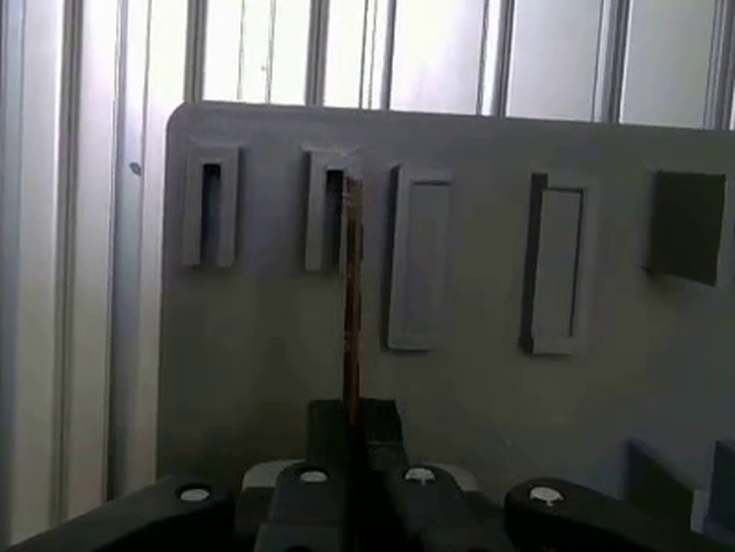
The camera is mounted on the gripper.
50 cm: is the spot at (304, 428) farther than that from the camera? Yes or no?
No
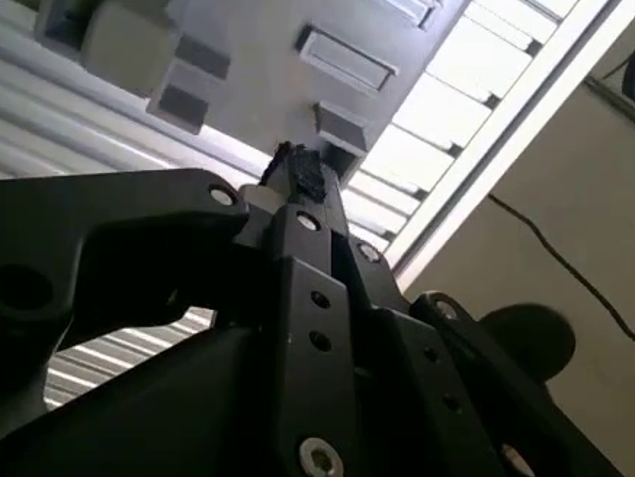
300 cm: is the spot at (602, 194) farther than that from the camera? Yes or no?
No
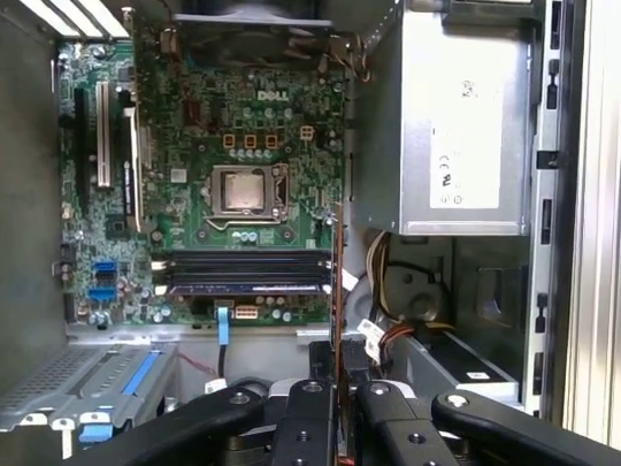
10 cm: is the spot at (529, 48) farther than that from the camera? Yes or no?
Yes
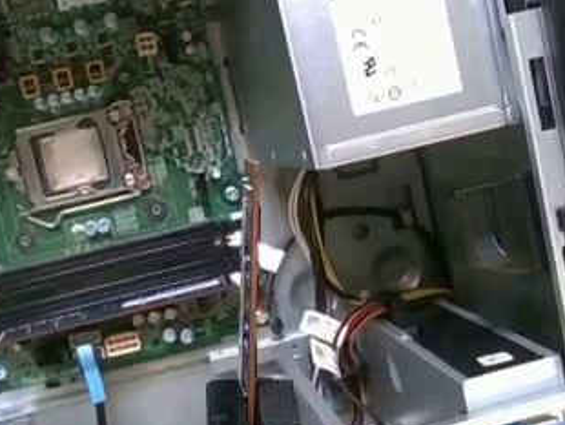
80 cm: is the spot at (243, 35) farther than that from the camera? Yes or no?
No
